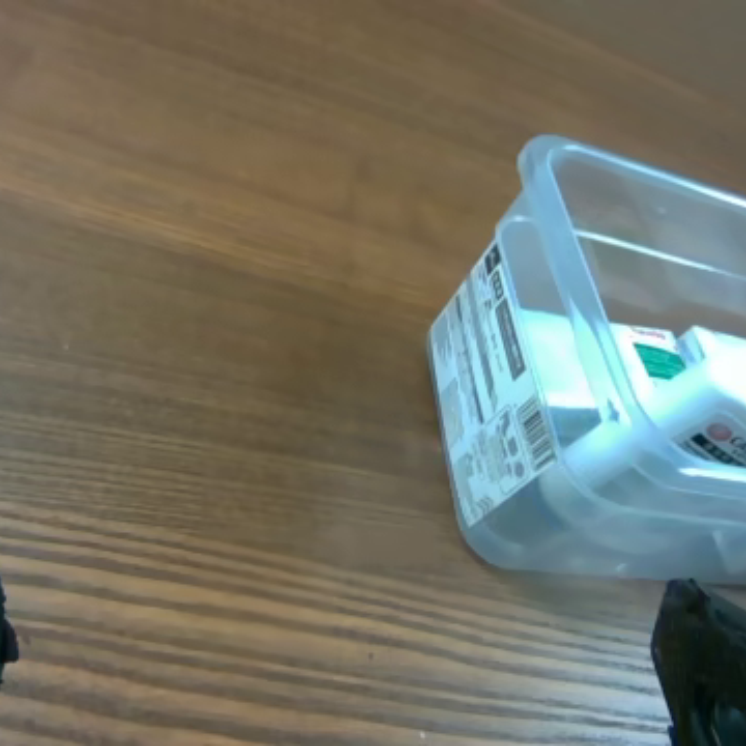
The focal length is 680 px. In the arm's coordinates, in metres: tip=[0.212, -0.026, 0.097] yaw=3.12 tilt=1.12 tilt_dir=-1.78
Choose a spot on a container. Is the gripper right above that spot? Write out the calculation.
Container: at (630, 247)
Where the gripper would land: (182, 725)
Gap right in the image ≈ 0.146 m
Gap up in the image ≈ 0.175 m
Image right, in the arm's axes = (cos(yaw), sin(yaw)) = (cos(3.12), sin(3.12)) = (-1.000, 0.022)
Image up, in the arm's axes = (-sin(yaw), cos(yaw)) = (-0.022, -1.000)
Move = gap right × image right + gap up × image up = 0.146 × (-1.000, 0.022) + 0.175 × (-0.022, -1.000) = (-0.150, -0.172) m
Goal = tip + move = (0.212, -0.026) + (-0.150, -0.172) = (0.062, -0.198) m
Distance to move = √((-0.150)² + (-0.172)²) = 0.228 m
Lined up (within 0.02 m)? 0.228 ≥ 0.02, so no
